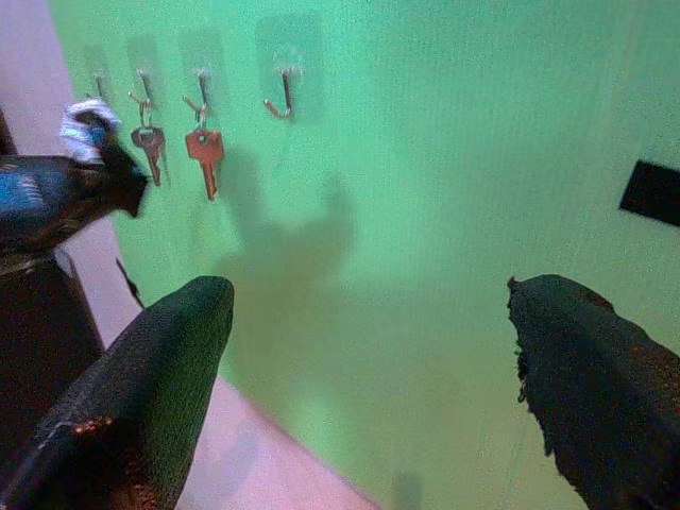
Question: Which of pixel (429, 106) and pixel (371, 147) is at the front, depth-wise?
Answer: pixel (429, 106)

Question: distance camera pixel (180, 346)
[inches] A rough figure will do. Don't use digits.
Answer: three inches

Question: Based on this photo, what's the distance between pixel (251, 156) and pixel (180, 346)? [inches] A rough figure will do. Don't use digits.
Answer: nine inches

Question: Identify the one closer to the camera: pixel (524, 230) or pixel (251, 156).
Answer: pixel (524, 230)

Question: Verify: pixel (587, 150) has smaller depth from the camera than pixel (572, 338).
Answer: no

